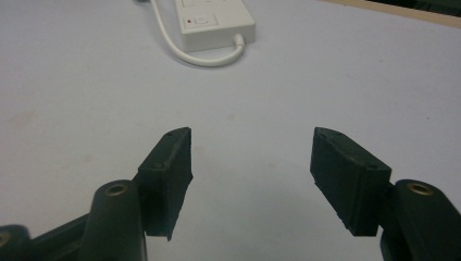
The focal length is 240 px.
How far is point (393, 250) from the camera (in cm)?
6.2
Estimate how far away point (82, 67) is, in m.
0.264
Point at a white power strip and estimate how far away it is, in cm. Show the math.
Location: (215, 20)
Edges: (181, 26), (251, 16)
Apparent size = sqrt((251 - 181)^2 + (26 - 16)^2) = 71 px
True size: about 8.3 cm
Depth = focal length * true size / apparent size = 240 * 8.3 / 71 = 28.1 cm
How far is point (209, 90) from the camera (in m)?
0.236
